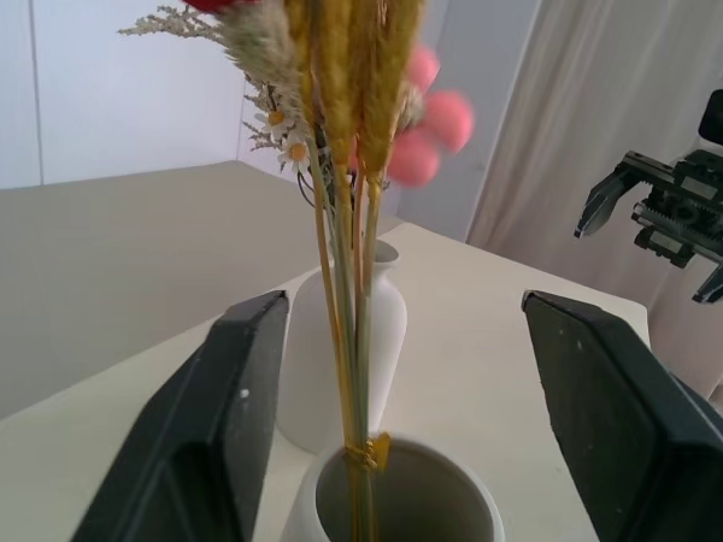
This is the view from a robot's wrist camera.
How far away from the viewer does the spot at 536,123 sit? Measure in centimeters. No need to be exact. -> 135
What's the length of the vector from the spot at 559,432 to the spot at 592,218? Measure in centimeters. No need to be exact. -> 24
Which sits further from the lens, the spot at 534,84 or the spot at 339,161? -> spot at 534,84
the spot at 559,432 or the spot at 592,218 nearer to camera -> spot at 559,432
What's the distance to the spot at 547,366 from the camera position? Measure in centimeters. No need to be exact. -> 9
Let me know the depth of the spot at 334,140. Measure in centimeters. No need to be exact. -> 9
